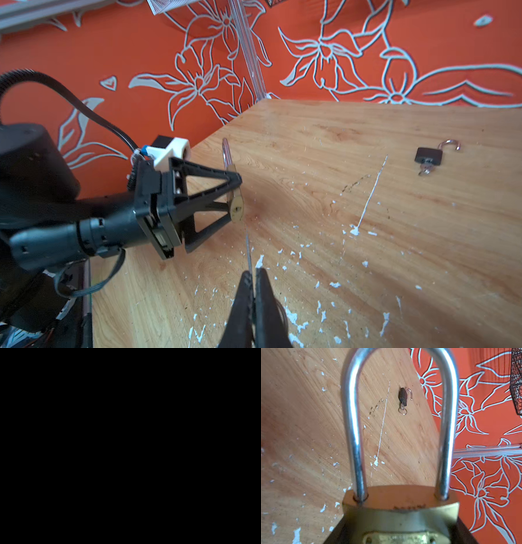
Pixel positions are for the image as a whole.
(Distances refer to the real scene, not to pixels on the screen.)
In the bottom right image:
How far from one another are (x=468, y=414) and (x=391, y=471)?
1.648ft

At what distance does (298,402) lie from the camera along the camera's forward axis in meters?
0.155

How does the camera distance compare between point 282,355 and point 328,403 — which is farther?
point 328,403

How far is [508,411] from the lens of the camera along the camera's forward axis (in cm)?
59.7

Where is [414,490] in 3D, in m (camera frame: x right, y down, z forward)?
(0.012, 0.021, 0.083)

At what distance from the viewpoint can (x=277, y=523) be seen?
135mm

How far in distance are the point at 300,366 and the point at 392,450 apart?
0.658ft

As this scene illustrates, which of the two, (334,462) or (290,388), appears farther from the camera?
(334,462)

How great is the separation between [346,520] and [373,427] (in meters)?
0.192

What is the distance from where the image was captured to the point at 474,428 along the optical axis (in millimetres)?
707

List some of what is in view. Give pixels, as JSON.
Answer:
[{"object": "padlock", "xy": [401, 519]}]

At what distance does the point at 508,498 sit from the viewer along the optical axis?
67.4 centimetres

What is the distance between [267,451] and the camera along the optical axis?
132mm

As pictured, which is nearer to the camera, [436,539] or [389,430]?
[436,539]

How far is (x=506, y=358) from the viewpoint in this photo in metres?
0.450

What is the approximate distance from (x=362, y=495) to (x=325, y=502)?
0.117 m

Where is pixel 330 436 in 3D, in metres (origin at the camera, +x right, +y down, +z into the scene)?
(-0.069, -0.011, 0.187)

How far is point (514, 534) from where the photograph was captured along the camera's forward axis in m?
0.611
